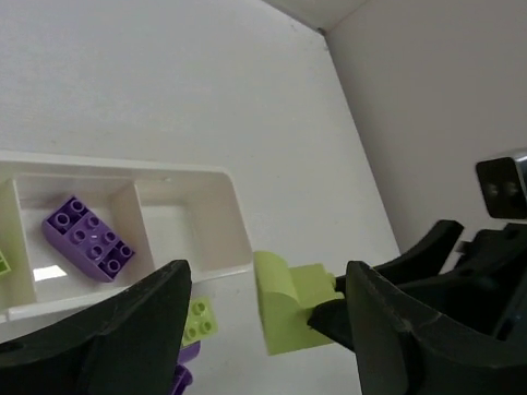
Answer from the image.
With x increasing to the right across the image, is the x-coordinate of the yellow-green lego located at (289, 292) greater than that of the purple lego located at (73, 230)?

yes

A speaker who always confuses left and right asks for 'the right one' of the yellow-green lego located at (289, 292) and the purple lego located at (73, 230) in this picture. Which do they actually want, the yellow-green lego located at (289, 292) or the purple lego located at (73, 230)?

the purple lego

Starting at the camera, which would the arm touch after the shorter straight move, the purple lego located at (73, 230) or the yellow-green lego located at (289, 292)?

the yellow-green lego

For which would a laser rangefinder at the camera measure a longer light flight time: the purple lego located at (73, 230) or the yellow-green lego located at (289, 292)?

the purple lego

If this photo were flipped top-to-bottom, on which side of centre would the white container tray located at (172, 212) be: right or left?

left

